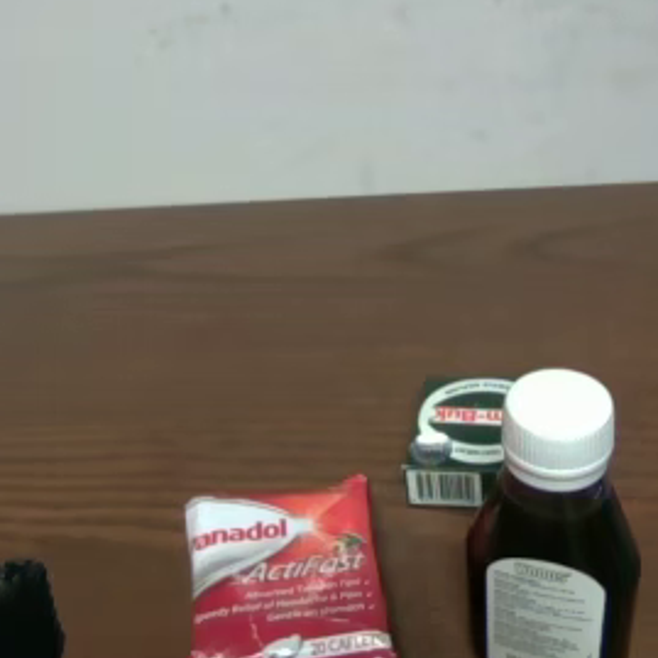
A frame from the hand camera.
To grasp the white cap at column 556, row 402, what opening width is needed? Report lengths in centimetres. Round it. 3 centimetres
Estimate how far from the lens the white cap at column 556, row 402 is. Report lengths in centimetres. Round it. 21 centimetres
